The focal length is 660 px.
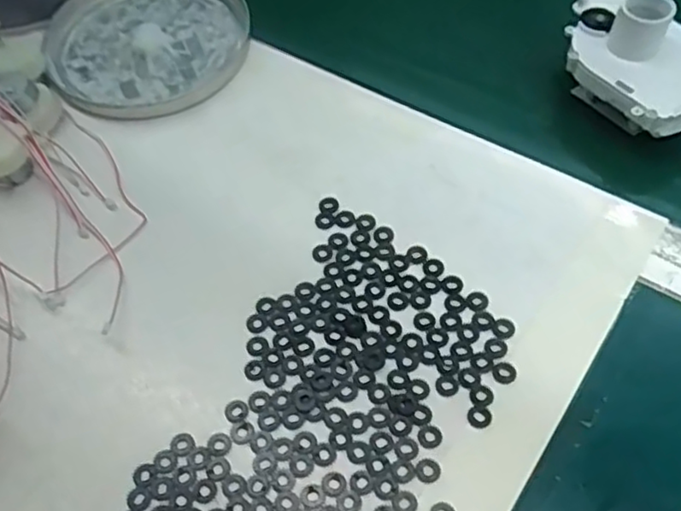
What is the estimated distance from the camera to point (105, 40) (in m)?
0.439

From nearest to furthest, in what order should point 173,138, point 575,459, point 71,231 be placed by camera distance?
point 575,459 < point 71,231 < point 173,138

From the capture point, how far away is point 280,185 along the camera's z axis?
363 millimetres

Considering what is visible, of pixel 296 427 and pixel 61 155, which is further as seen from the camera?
pixel 61 155

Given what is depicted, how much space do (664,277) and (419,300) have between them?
121 millimetres

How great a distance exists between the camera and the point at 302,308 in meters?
0.324

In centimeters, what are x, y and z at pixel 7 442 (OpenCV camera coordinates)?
(-15.1, 8.5, 28.8)

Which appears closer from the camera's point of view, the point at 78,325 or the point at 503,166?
the point at 78,325

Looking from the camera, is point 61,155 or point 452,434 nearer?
point 452,434

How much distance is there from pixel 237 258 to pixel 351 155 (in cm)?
9.0

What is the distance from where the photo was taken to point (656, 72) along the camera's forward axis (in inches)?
14.41

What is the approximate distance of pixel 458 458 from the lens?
27.9 cm

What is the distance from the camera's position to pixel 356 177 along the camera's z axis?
367 mm

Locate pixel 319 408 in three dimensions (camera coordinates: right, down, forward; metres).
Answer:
(-0.010, 0.069, 0.293)

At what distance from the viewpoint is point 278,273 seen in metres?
0.331

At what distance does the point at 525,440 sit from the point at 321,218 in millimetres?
152

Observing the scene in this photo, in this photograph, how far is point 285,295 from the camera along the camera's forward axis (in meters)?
0.326

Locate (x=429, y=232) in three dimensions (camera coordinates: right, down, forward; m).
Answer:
(0.046, -0.011, 0.345)

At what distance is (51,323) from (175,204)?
90 millimetres

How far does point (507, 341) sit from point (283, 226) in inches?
5.05

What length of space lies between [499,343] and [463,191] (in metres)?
0.092

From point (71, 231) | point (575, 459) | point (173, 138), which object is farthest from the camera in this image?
point (173, 138)

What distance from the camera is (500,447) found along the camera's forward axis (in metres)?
0.281
